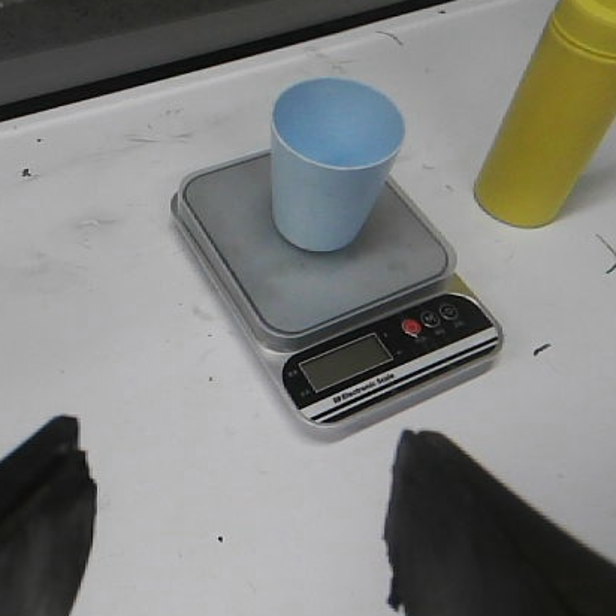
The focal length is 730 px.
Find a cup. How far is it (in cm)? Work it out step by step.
Pixel: (337, 129)
Endpoints: (337, 78), (337, 248)
Span in pixels = 248 - 78 = 170 px
True span ≈ 9.9 cm
Depth = focal length * true span / span in pixels = 730 * 9.9 / 170 = 42.5 cm
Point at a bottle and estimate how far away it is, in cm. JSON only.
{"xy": [606, 26], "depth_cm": 40.9}
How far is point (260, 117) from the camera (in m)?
0.59
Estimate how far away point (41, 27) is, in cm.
51.3
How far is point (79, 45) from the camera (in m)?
0.55
